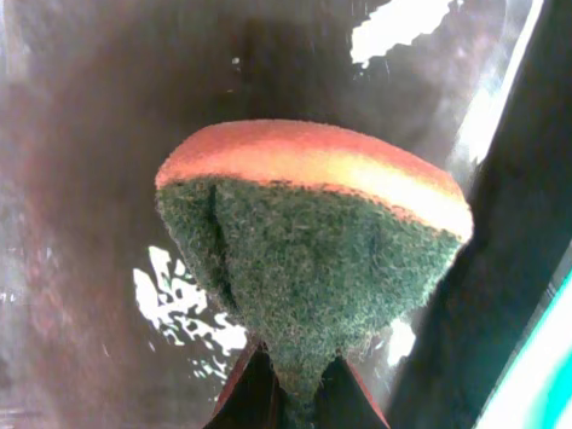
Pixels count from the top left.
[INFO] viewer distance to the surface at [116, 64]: 12 centimeters
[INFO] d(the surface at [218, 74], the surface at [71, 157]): 6 centimeters
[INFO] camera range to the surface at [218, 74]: 12 centimeters
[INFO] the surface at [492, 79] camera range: 12 centimeters
